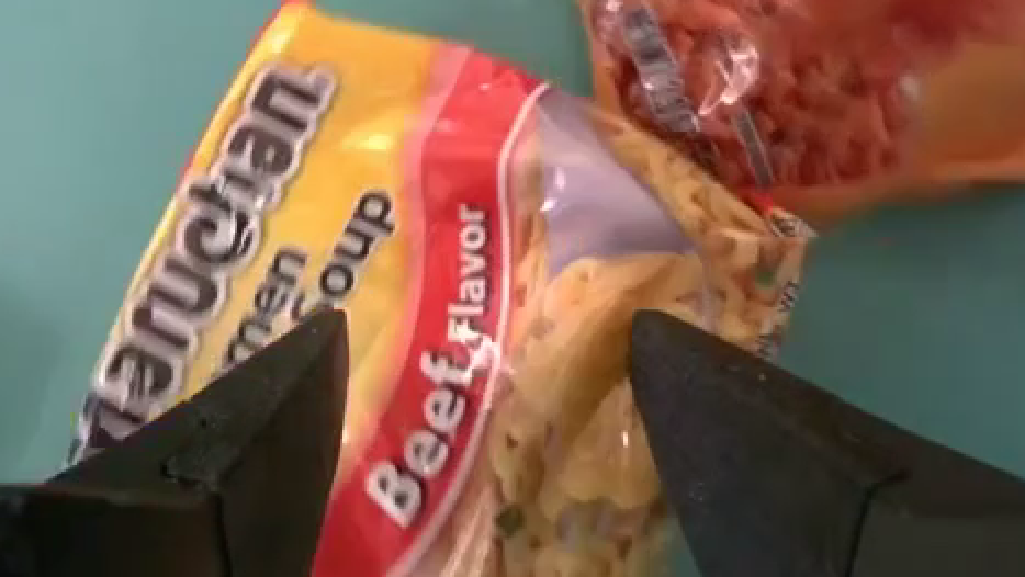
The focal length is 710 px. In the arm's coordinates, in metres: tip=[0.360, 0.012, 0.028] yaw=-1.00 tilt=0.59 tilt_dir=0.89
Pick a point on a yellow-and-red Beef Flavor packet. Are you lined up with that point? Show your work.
Yellow-and-red Beef Flavor packet: at (376, 255)
Going straight down, the gripper lands at: (493, 342)
Gap right in the picture: about -0.014 m
Gap up in the picture: about 0.011 m
Picture right, in the arm's axes = (cos(yaw), sin(yaw)) = (cos(-1.00), sin(-1.00)) = (0.540, -0.841)
Picture up, in the arm's axes = (-sin(yaw), cos(yaw)) = (0.841, 0.540)
Move = gap right * picture right + gap up * picture up = -0.014 * (0.540, -0.841) + 0.011 * (0.841, 0.540) = (0.002, 0.018) m
Target = tip + move = (0.360, 0.012) + (0.002, 0.018) = (0.362, 0.030) m
Distance to move = sqrt(0.002^2 + 0.018^2) = 0.018 m
Lined up (within 0.02 m)? 0.018 < 0.02, so yes
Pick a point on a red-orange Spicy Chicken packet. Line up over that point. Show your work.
Red-orange Spicy Chicken packet: at (817, 14)
Going straight down, the gripper lands at: (493, 342)
Gap right in the picture: about 0.048 m
Gap up in the picture: about 0.044 m
Picture right, in the arm's axes = (cos(yaw), sin(yaw)) = (cos(-1.00), sin(-1.00)) = (0.540, -0.841)
Picture up, in the arm's axes = (-sin(yaw), cos(yaw)) = (0.841, 0.540)
Move = gap right * picture right + gap up * picture up = 0.048 * (0.540, -0.841) + 0.044 * (0.841, 0.540) = (0.063, -0.017) m
Target = tip + move = (0.360, 0.012) + (0.063, -0.017) = (0.423, -0.005) m
Distance to move = sqrt(0.063^2 + (-0.017)^2) = 0.065 m
Lined up before moving (within 0.02 m)? 0.065 >= 0.02, so no
